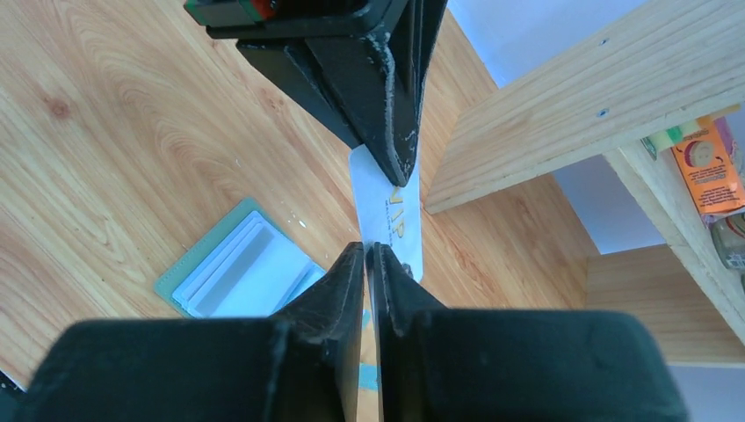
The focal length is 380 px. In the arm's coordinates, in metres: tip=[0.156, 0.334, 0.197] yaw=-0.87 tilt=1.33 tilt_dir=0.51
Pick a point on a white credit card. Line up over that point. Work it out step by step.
White credit card: at (386, 202)
Going straight down, the gripper lands at: (224, 305)
Offset right in the picture ≈ 0.010 m
Offset up in the picture ≈ 0.021 m
Picture right, in the arm's axes = (cos(yaw), sin(yaw)) = (cos(-0.87), sin(-0.87)) = (0.645, -0.764)
Picture up, in the arm's axes = (-sin(yaw), cos(yaw)) = (0.764, 0.645)
Move = offset right · picture right + offset up · picture up = 0.010 · (0.645, -0.764) + 0.021 · (0.764, 0.645) = (0.022, 0.006) m
Target = tip + move = (0.156, 0.334) + (0.022, 0.006) = (0.178, 0.340) m
Distance to move = √(0.022² + 0.006²) = 0.023 m
Lined up before the move (within 0.02 m)? 0.023 ≥ 0.02, so no
